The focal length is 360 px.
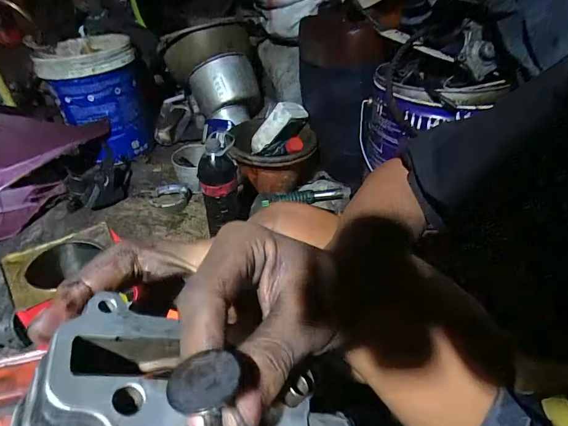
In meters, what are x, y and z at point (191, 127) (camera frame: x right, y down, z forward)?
(-0.346, -0.317, 1.303)

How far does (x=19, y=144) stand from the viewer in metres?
0.969

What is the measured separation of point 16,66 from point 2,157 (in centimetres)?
45.4

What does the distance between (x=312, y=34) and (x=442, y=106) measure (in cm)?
52.2

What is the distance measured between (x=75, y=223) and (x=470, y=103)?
1004 mm

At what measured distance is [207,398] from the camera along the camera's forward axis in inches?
3.95

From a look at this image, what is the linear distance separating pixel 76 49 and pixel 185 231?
735 mm

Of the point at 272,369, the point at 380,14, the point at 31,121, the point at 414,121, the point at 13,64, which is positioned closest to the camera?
the point at 272,369

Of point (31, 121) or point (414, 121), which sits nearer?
point (414, 121)

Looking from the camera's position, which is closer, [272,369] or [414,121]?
[272,369]

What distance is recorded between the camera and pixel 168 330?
146 millimetres

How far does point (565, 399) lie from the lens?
0.980ft

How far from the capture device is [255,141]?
101.0 centimetres

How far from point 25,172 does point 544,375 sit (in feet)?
3.871

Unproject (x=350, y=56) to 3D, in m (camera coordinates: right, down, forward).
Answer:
(0.154, -0.368, 0.853)

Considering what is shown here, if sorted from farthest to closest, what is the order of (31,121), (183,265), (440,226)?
(31,121) → (440,226) → (183,265)

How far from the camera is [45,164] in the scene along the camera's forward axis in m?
0.991

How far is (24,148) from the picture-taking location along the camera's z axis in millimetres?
977

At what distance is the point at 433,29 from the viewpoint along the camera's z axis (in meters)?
0.685

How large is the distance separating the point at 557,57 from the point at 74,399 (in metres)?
0.797

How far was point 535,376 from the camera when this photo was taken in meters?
0.323

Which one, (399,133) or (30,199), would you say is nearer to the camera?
(399,133)

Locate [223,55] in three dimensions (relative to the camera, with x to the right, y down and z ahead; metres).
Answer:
(-0.183, -0.473, 1.058)
